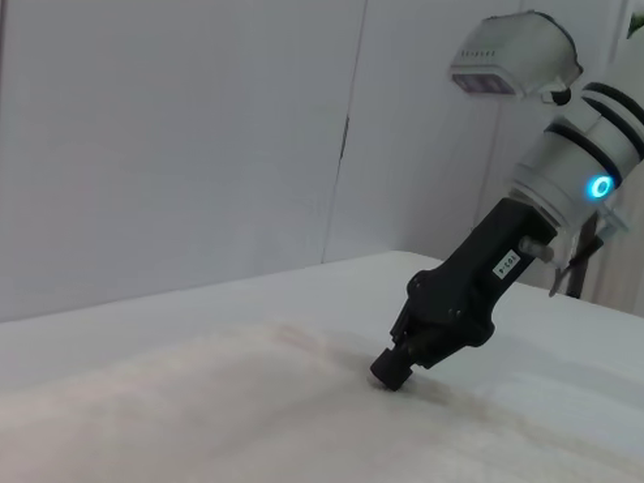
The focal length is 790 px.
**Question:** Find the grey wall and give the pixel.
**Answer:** (166, 118)

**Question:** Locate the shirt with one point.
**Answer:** This photo doesn't show any shirt.

